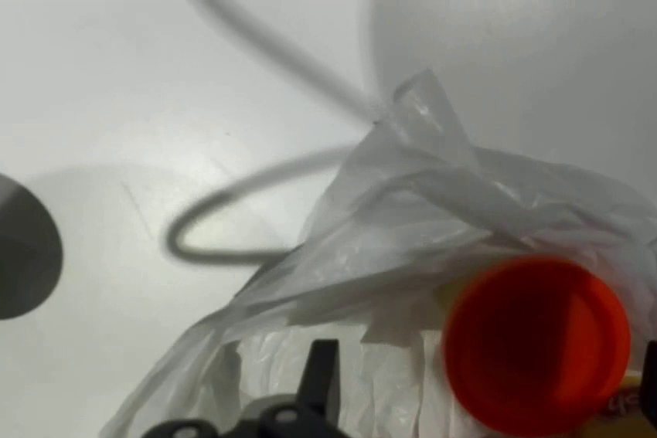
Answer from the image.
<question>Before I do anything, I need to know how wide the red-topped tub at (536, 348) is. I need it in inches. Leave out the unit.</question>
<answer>2.0</answer>
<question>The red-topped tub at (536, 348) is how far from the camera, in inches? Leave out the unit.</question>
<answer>6.3</answer>
